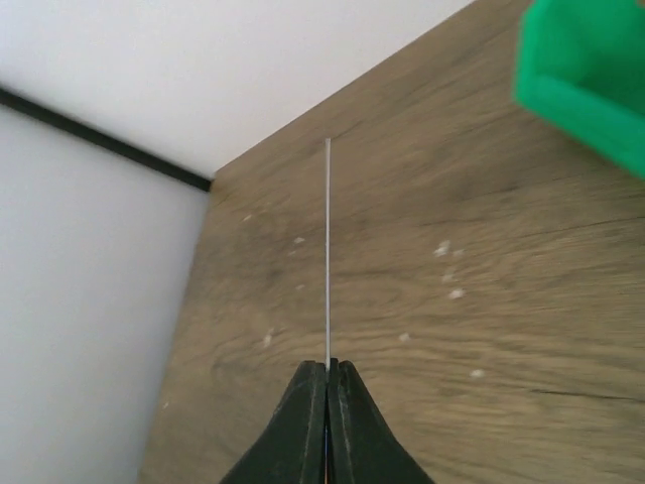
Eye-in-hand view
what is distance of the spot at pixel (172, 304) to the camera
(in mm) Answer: The depth is 857 millimeters.
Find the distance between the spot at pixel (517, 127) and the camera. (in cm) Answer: 33.6 centimeters or so.
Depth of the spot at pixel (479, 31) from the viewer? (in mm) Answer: Somewhere near 407 millimeters.
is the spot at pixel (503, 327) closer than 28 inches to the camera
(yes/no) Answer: Yes
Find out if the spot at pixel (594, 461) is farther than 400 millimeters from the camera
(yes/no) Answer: No
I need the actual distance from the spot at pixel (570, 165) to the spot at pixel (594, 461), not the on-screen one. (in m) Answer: They're about 0.197 meters apart.
